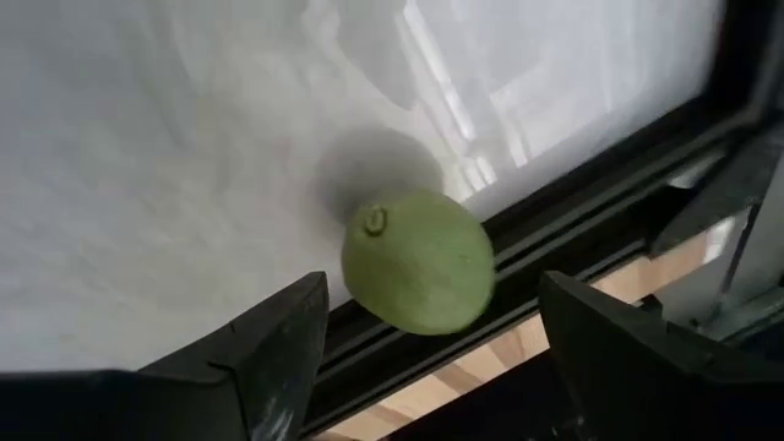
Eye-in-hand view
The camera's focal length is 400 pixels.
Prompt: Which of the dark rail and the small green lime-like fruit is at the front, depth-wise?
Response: the small green lime-like fruit

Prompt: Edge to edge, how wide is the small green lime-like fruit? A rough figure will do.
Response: 5 cm

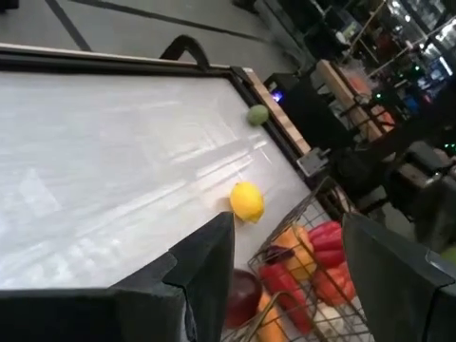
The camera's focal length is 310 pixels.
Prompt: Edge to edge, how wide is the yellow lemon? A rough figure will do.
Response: 6 cm

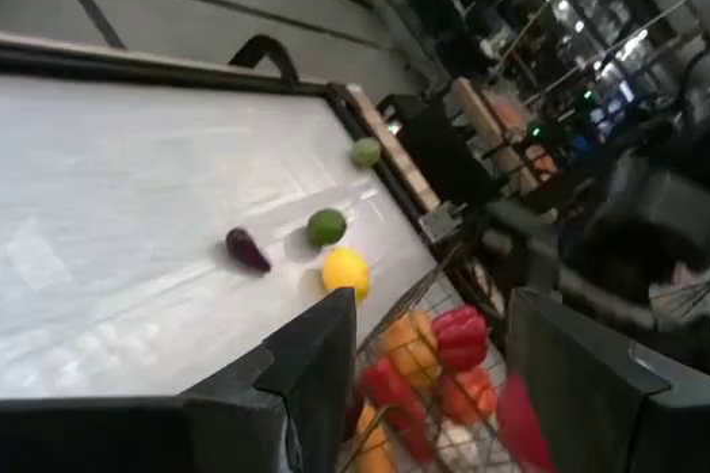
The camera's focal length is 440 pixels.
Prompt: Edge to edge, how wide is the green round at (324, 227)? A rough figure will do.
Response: 5 cm

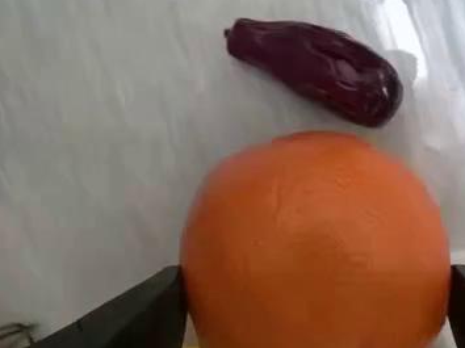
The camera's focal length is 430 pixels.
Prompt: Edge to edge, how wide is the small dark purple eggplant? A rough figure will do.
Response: 2 cm

